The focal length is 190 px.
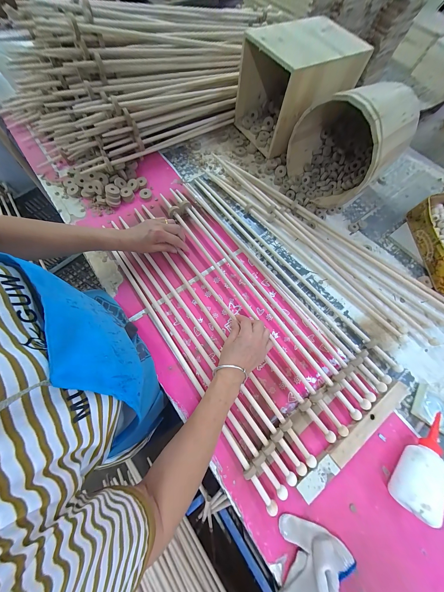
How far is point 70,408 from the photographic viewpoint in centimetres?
18.6

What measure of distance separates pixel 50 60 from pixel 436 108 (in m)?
2.550

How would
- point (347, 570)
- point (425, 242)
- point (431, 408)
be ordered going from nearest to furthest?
point (347, 570) → point (431, 408) → point (425, 242)

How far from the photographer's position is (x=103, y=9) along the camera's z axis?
457 millimetres

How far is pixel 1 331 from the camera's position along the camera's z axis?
0.174 m

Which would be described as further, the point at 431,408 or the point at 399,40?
the point at 399,40

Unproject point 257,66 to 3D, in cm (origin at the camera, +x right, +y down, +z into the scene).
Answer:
(9.7, -62.4, 52.3)

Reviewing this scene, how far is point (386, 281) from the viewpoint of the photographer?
495mm

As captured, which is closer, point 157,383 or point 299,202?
point 157,383

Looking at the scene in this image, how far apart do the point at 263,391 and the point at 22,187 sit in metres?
1.277

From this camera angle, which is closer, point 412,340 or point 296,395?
point 296,395

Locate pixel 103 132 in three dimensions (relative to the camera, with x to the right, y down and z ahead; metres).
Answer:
(-0.312, -0.432, 0.507)

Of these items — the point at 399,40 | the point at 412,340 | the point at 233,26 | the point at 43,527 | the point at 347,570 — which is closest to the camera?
the point at 43,527

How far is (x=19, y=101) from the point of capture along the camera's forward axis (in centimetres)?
57.8

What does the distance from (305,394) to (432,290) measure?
41.8 centimetres

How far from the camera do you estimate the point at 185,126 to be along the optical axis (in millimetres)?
588

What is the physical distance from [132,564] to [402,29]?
2.056 meters

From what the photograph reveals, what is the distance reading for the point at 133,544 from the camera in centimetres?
19.8

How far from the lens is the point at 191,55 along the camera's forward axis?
0.519 m

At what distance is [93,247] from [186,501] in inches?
18.70

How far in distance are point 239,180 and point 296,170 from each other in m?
0.181

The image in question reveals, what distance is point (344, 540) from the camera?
32.4 cm

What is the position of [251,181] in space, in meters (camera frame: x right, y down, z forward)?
(0.088, -0.338, 0.565)
